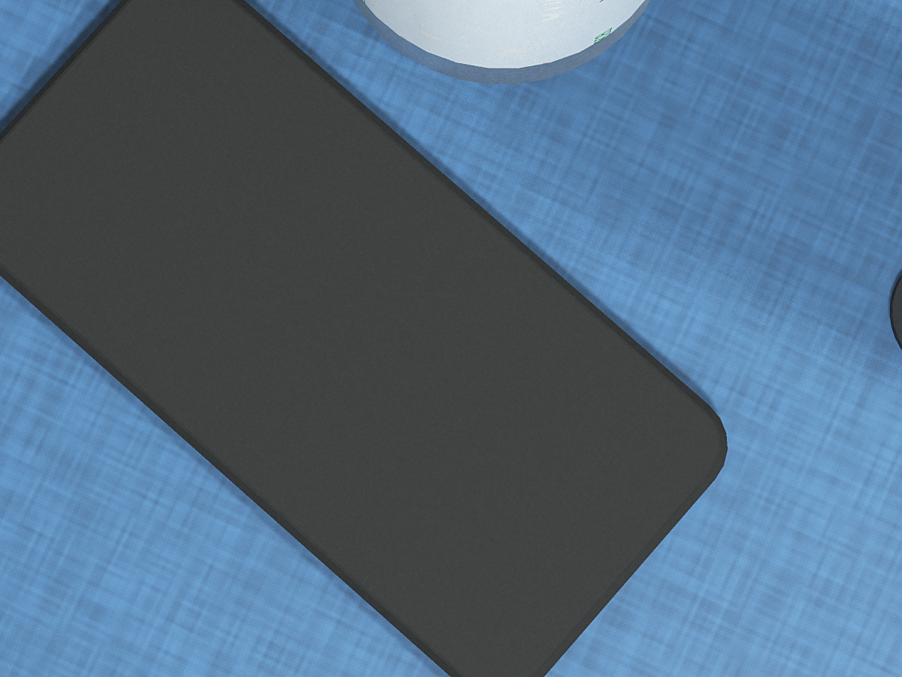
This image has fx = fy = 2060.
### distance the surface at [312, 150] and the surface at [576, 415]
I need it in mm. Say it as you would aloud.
Seventy-two millimetres.

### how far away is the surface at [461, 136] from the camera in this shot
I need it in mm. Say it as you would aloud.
Four hundred six millimetres.

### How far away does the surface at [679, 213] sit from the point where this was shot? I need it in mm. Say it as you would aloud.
Four hundred five millimetres.

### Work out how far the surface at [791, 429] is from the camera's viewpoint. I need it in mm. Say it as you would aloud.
Four hundred one millimetres.

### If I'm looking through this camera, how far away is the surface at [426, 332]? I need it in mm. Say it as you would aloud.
Three hundred ninety-four millimetres.

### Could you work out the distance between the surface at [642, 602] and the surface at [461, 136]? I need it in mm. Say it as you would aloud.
Ninety-eight millimetres.

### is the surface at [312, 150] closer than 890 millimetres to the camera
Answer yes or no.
Yes.

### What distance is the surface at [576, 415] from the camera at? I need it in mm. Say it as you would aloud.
Three hundred ninety-three millimetres.

